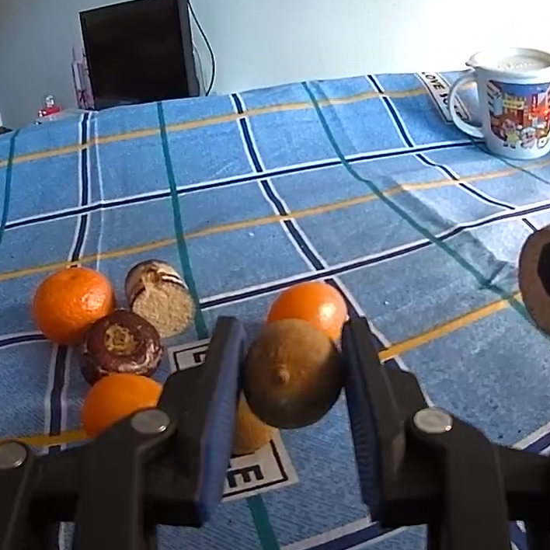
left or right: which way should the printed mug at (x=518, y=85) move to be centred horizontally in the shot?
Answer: Left.
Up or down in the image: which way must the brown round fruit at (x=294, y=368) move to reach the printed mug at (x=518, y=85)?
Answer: Up.
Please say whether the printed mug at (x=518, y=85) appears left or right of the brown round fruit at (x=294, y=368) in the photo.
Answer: Right.
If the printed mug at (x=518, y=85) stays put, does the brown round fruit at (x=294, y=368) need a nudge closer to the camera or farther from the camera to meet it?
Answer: Farther.
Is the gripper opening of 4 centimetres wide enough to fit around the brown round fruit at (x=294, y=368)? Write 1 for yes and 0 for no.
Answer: 1
